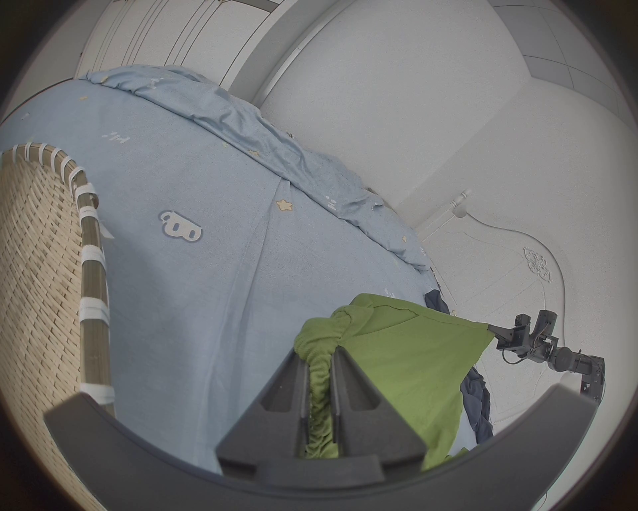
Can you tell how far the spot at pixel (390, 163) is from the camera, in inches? It's roughly 53.3 inches from the lens.
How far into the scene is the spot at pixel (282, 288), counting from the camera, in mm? Estimated at 194 millimetres.
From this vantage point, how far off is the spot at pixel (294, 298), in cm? Looks like 19.6 centimetres.
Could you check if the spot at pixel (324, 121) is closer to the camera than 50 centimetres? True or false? false
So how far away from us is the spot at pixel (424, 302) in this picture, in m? 0.544 metres from the camera.
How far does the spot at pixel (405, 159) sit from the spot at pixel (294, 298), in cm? Best guess: 165.8 centimetres.
